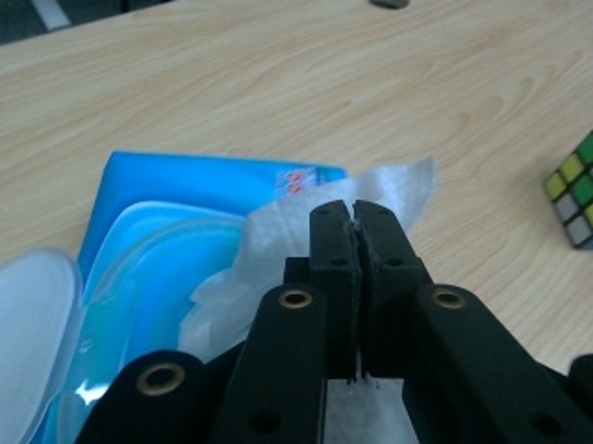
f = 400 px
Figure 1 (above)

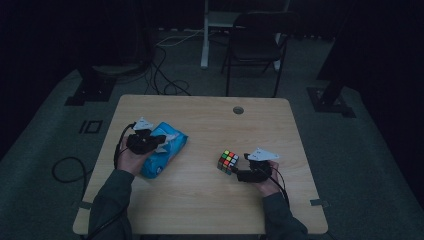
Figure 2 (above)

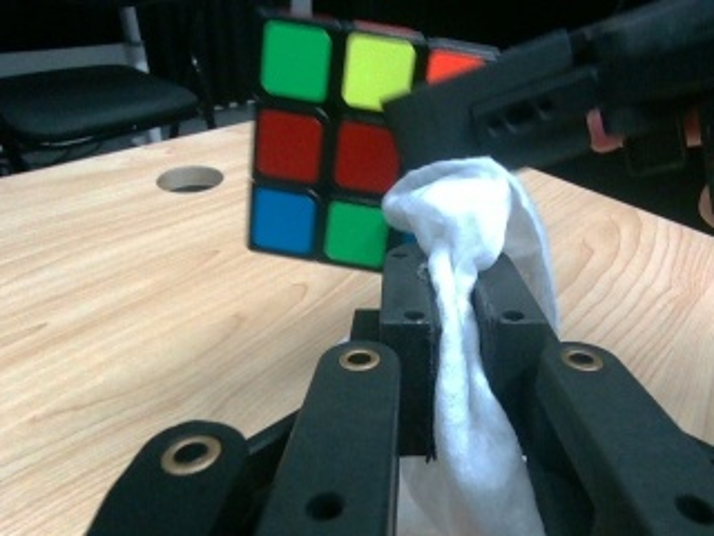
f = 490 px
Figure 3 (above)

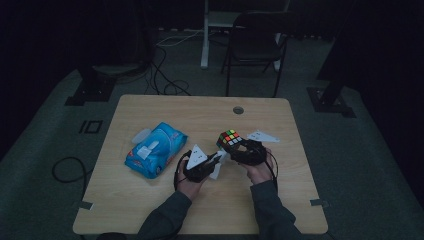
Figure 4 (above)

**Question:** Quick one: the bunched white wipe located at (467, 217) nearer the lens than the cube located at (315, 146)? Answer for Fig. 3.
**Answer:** Yes

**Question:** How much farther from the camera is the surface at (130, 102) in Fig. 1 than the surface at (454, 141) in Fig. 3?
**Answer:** 19.5 centimeters

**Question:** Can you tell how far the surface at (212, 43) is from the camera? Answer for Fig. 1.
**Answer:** Approx. 34.2 centimeters

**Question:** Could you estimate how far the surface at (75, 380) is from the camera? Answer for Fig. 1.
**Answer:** Approx. 12.8 centimeters

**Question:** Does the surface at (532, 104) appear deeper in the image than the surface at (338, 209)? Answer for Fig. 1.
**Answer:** Yes

